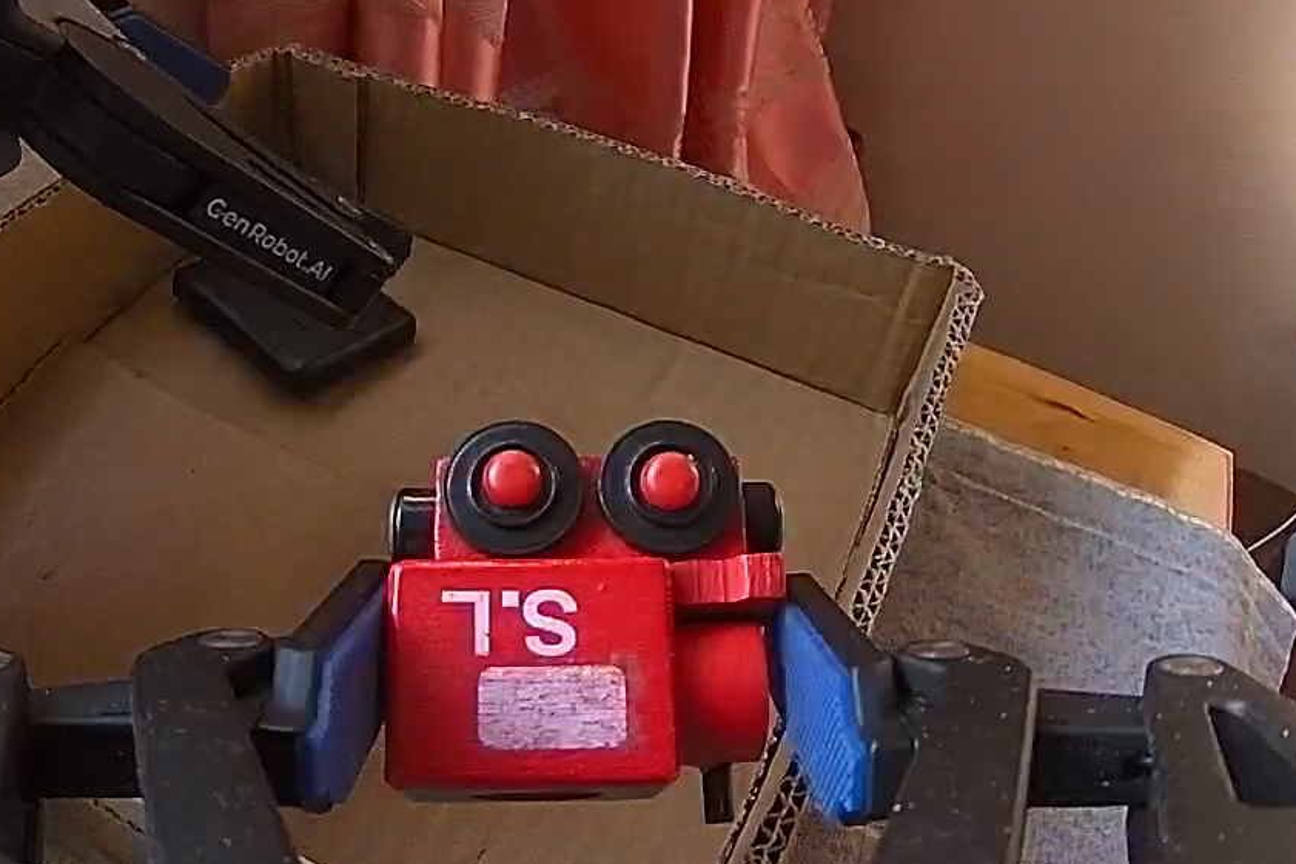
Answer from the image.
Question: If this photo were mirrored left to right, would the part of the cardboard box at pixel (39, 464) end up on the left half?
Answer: no

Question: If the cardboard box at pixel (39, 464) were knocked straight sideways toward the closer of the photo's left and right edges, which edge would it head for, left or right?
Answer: left

